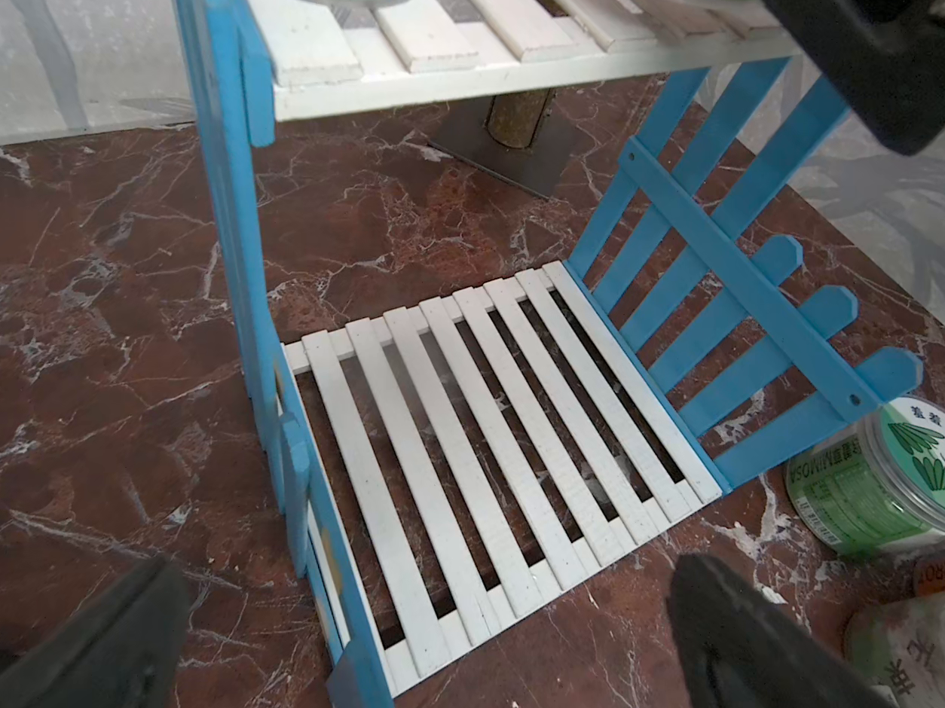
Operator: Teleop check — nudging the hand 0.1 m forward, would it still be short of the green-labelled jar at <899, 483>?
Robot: yes
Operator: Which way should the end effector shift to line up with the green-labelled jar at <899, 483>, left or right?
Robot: right
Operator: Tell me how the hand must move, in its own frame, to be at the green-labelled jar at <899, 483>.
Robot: 0.295 m right, 0.152 m down, 0.169 m forward
